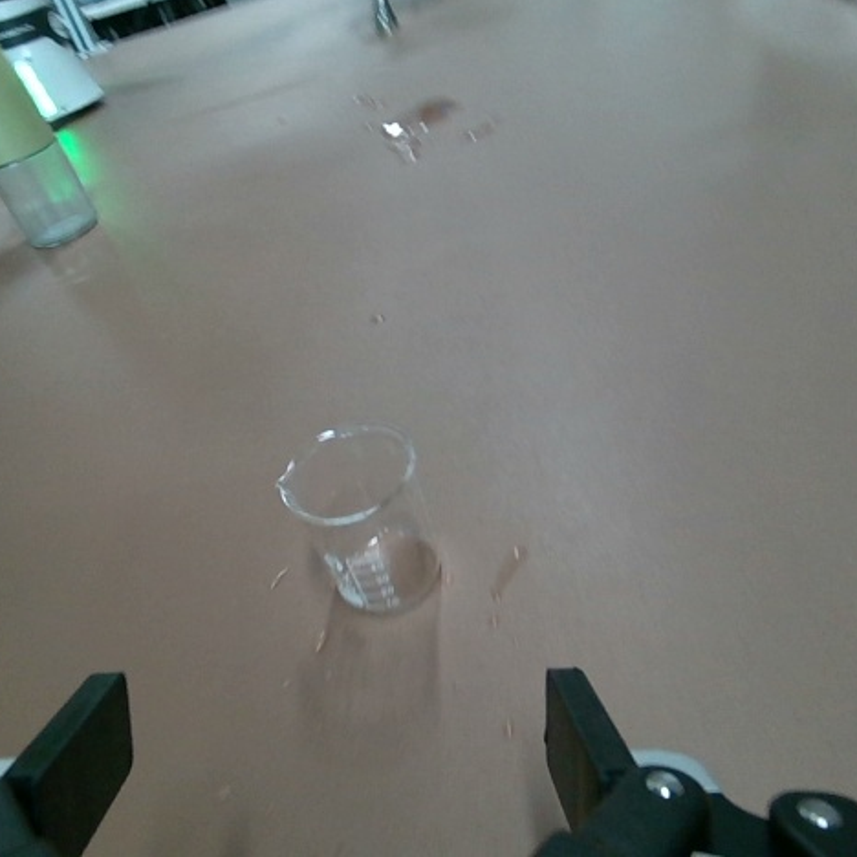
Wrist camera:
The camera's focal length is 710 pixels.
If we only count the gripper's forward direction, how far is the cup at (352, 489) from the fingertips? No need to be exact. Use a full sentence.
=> Depth-wise, along the approach, the cup at (352, 489) lies in front of the fingers by 0.17 metres.
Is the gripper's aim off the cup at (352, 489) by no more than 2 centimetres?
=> yes
